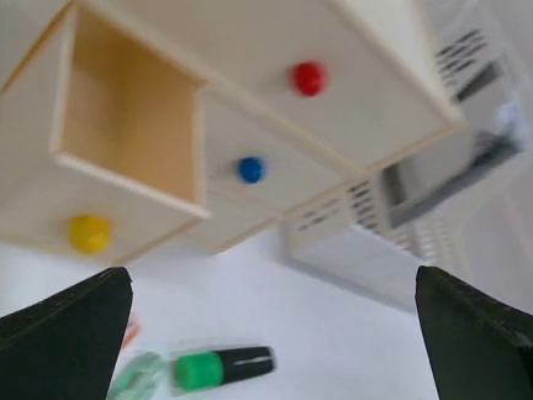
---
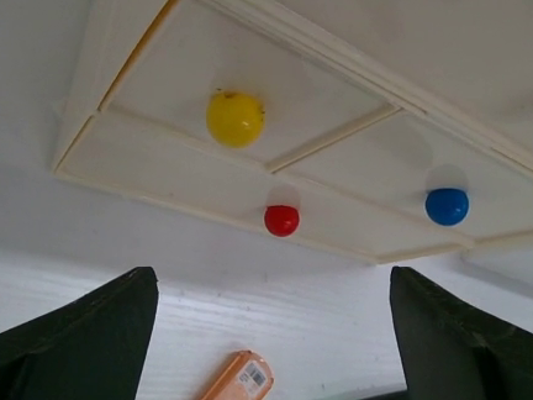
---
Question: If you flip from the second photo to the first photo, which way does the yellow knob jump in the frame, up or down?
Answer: down

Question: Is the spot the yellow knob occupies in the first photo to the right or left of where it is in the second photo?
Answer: left

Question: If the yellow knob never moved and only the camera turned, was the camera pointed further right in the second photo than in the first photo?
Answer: no

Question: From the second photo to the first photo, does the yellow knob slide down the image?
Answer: yes

